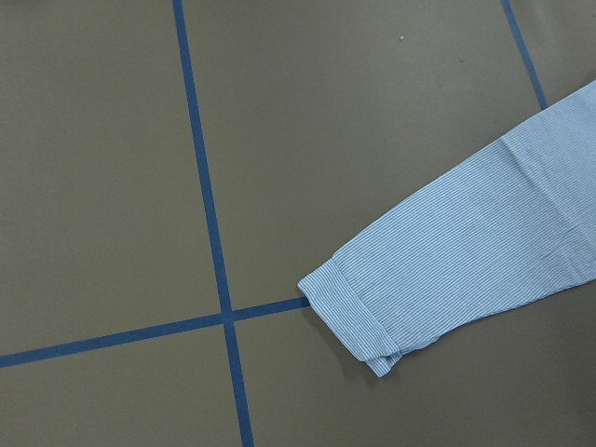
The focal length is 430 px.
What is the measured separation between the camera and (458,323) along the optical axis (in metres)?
0.43

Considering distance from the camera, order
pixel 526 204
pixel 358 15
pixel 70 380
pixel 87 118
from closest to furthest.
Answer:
pixel 70 380 → pixel 87 118 → pixel 526 204 → pixel 358 15

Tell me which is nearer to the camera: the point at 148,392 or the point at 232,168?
the point at 148,392

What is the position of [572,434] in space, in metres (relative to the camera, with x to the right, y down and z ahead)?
(0.265, 0.202, 0.417)

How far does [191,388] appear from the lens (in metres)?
0.38

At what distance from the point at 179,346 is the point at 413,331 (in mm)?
219

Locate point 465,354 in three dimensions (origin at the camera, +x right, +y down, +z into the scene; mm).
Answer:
(163, 126, 423)

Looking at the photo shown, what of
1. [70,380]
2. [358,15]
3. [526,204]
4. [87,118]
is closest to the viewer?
[70,380]

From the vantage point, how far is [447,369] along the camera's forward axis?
418mm

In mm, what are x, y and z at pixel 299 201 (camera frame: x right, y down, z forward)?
(1, -25, 441)

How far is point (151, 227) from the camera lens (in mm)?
415

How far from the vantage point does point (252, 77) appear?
470 mm

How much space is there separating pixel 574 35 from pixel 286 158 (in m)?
0.41

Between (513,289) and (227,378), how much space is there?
29.9 cm

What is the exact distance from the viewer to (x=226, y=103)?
0.46 meters

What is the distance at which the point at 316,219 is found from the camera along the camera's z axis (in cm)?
43.9

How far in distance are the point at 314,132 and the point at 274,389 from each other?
0.856 ft

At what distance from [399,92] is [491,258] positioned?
207 mm

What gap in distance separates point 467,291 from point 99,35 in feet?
1.54

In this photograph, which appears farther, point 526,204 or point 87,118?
point 526,204

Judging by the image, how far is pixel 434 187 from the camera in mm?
463

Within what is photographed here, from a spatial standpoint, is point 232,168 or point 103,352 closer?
point 103,352

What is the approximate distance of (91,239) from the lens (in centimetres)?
40.6
